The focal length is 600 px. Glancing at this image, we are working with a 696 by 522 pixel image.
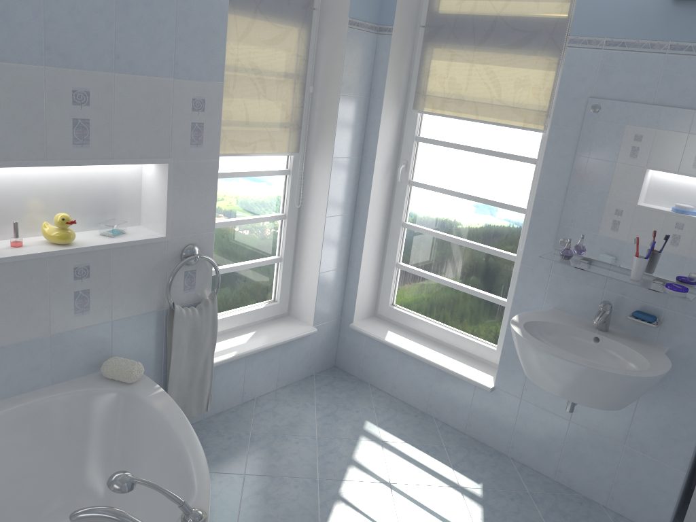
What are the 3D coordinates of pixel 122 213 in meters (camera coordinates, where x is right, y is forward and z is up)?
(-0.98, 2.63, 0.21)

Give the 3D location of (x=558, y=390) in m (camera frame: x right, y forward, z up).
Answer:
(0.84, 2.40, -0.52)

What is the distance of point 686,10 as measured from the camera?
232cm

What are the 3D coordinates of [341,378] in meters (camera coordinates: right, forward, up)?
(-0.04, 3.70, -0.72)

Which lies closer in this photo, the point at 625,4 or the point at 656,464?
the point at 625,4

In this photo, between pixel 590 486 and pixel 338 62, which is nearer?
pixel 590 486

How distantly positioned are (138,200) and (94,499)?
124cm

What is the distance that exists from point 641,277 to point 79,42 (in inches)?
91.7

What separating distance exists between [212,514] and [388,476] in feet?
2.74

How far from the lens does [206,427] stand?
9.95 feet

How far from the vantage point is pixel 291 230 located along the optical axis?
346cm

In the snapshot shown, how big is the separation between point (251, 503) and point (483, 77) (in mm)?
2325

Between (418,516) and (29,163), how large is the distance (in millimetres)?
2074

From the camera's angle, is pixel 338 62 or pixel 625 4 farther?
pixel 338 62

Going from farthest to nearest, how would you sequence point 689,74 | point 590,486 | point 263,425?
point 263,425, point 590,486, point 689,74

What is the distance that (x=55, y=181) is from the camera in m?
2.37

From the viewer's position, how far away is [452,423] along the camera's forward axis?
332cm

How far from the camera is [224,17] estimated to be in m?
2.52

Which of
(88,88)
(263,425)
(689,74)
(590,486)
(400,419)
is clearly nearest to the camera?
(88,88)

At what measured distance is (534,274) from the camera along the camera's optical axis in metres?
2.88

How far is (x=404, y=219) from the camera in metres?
3.59

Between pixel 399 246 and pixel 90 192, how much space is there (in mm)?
1796

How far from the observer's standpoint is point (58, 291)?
231cm
